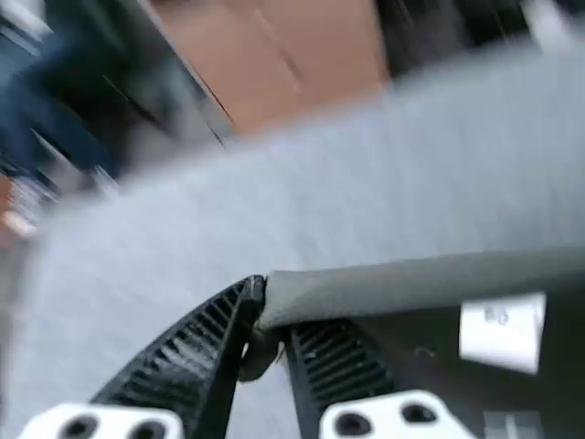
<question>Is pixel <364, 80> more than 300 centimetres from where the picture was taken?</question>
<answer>No</answer>
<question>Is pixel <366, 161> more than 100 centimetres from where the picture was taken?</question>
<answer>No</answer>
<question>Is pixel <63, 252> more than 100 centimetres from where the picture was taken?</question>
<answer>No</answer>
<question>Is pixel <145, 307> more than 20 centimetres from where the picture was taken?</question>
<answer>Yes</answer>
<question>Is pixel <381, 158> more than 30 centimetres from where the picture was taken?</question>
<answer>Yes</answer>
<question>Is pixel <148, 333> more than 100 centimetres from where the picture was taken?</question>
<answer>No</answer>
